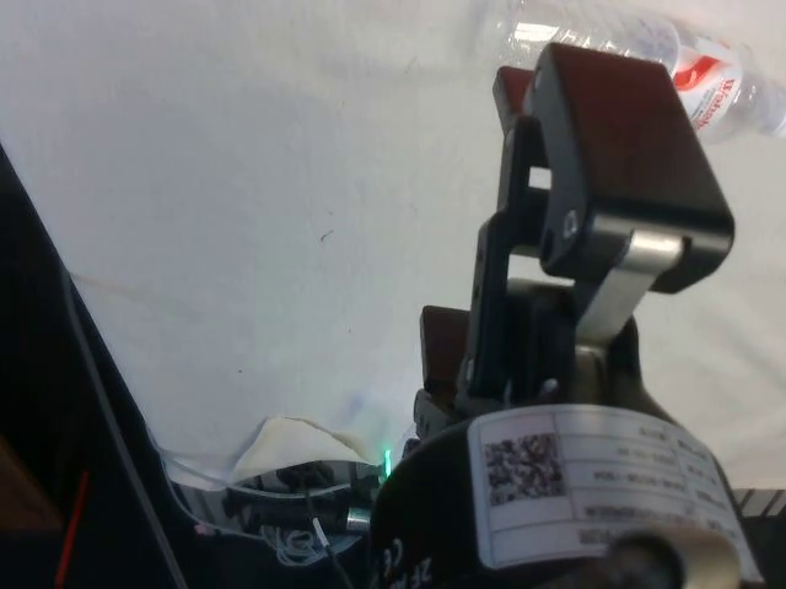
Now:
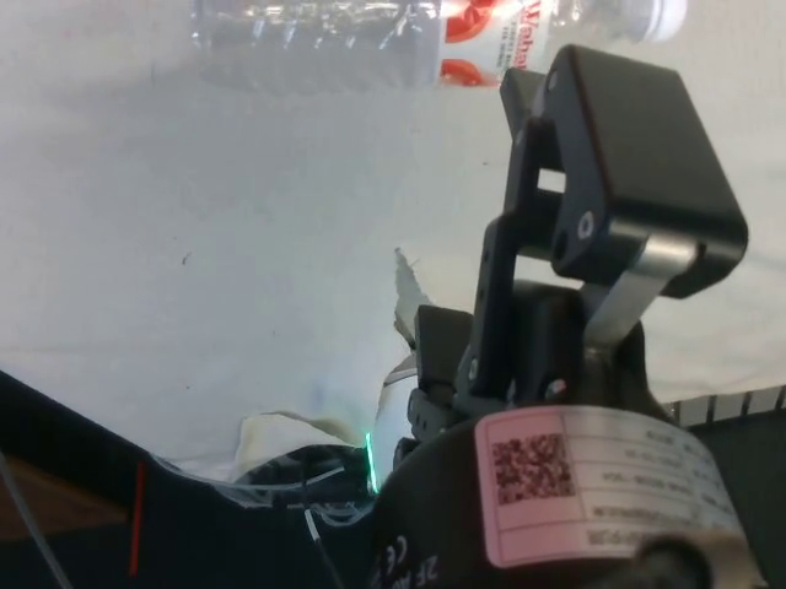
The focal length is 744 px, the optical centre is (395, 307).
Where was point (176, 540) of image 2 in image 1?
[112, 558]
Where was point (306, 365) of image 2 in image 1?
[357, 372]
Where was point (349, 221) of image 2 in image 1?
[473, 235]
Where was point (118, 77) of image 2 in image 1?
[380, 62]
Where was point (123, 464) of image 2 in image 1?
[70, 473]
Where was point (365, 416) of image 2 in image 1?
[390, 435]
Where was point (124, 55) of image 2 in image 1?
[396, 46]
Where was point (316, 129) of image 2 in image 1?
[494, 147]
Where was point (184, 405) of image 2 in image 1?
[224, 391]
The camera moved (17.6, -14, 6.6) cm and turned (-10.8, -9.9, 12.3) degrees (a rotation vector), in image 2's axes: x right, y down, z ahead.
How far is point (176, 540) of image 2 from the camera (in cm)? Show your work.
In image 1: (112, 558)
Lens distortion: small
Without the rotation = (112, 558) rotated by (10.8, 9.9, -12.3) degrees = (300, 439)
Disparity in x = 300 - 176 = 124 px
Pixels from centre = 300 - 395 = -95 px
Depth = (focal length × move right - pixels from centre × move ahead) / disparity = (744 × 17.6 - (-95) × 6.6) / 124 = (13094.4 - (-627)) / 124 = 13721.4 / 124 = 110.7 cm
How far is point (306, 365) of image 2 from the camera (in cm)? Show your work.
In image 1: (357, 372)
Lens distortion: small
Without the rotation = (357, 372) rotated by (10.8, 9.9, -12.3) degrees = (485, 225)
Disparity in x = 485 - 306 = 179 px
Pixels from centre = 485 - 395 = 90 px
Depth = (focal length × move right - pixels from centre × move ahead) / disparity = (744 × 17.6 - 90 × 6.6) / 179 = (13094.4 - 594) / 179 = 12500.4 / 179 = 69.8 cm
